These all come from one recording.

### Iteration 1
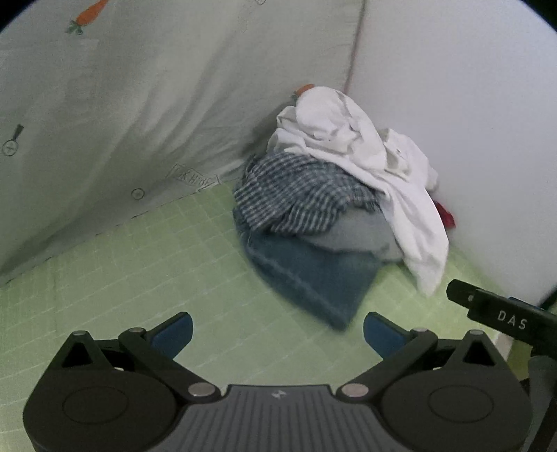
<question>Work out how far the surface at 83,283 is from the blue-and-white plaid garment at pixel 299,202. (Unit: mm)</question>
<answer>408</answer>
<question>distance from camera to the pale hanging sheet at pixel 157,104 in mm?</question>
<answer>379</answer>
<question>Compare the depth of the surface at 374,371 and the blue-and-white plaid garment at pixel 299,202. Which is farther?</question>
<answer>blue-and-white plaid garment at pixel 299,202</answer>
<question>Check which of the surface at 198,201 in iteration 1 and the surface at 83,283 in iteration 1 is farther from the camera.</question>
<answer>surface at 198,201 in iteration 1</answer>

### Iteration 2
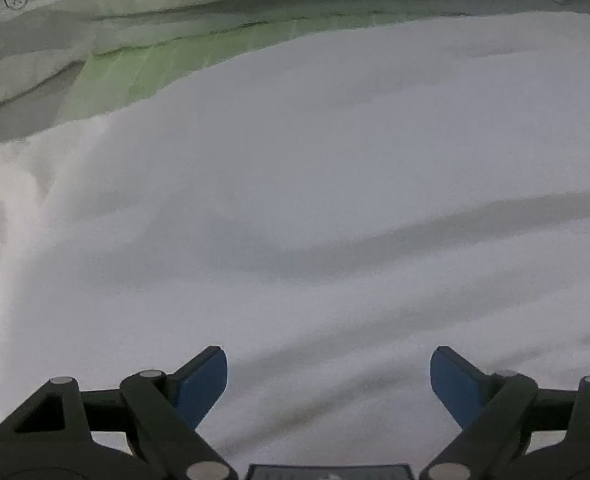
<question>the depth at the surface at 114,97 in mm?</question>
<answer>342</answer>

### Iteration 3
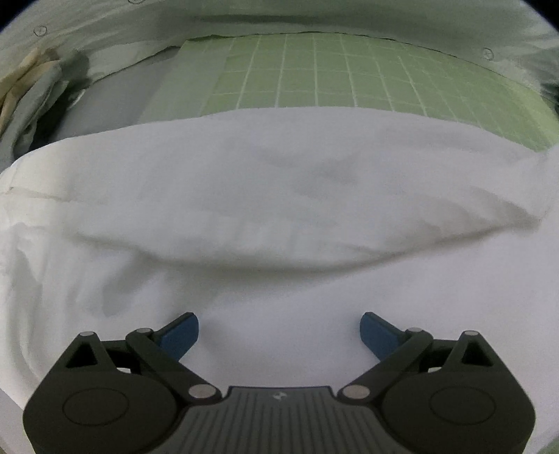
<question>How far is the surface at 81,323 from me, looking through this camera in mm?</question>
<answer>141</answer>
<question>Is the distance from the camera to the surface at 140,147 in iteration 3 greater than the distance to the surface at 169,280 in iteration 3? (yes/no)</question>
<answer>Yes.</answer>
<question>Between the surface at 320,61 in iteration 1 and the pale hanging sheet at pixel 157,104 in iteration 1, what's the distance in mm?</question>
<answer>382</answer>
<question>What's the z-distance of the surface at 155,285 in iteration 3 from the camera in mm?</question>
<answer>146</answer>
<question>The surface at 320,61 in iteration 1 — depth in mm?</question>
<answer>484</answer>
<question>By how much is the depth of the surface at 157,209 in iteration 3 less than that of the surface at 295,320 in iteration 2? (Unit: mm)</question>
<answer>35</answer>
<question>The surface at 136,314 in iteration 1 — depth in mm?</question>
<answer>340</answer>
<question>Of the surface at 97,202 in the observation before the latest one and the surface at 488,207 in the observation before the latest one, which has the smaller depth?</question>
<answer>surface at 488,207 in the observation before the latest one</answer>
